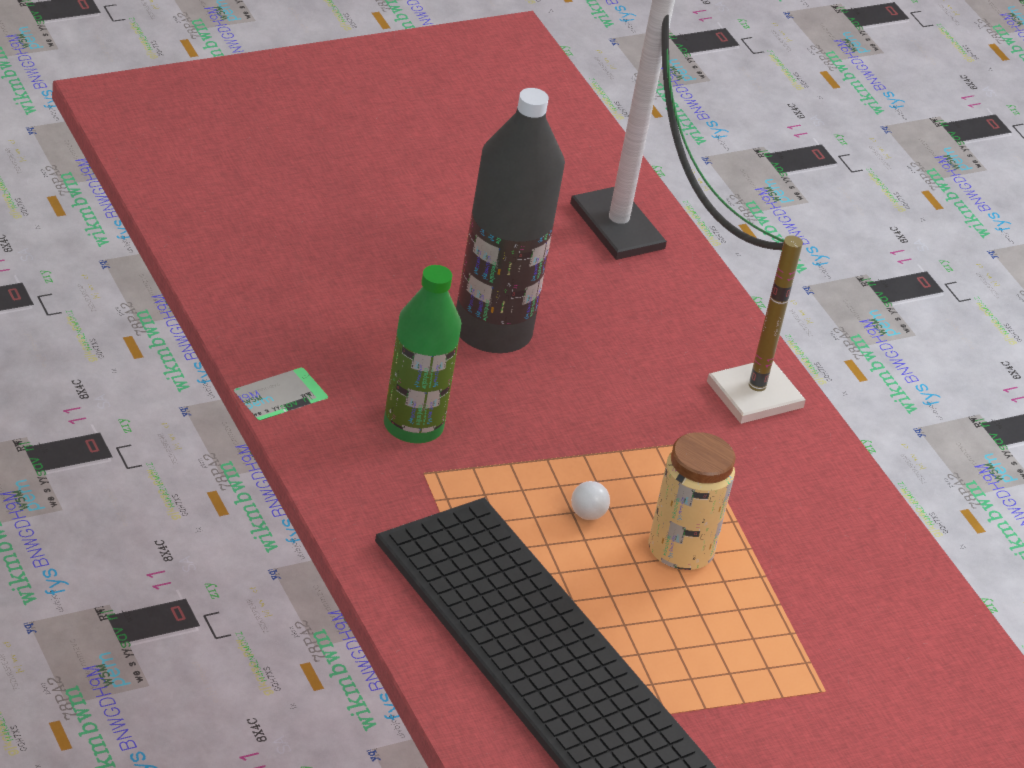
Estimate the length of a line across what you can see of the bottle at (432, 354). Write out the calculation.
True span ≈ 6.3 cm
Opposite edges: (394, 349), (455, 358)
Span in pixels = √((455 - 394)² + (358 - 349)²) = 62 px
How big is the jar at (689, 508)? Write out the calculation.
True span ≈ 14.4 cm
Opposite edges: (675, 568), (708, 434)
Span in pixels = √((708 - 675)² + (568 - 434)²) = 138 px
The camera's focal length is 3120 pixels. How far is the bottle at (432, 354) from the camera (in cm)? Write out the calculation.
Depth = focal length · true span / span in pixels = 3120 · 6.3 / 62 = 317.0 cm
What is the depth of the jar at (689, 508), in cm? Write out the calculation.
Depth = focal length · true span / span in pixels = 3120 · 14.4 / 138 = 325.6 cm
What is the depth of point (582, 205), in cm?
358.2
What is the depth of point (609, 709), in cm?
297.7
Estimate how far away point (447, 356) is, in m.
3.187
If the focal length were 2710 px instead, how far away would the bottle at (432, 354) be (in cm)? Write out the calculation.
Depth = focal length · true span / span in pixels = 2710 · 6.3 / 62 = 275.4 cm
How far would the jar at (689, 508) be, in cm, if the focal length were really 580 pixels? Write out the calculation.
Depth = focal length · true span / span in pixels = 580 · 14.4 / 138 = 60.5 cm
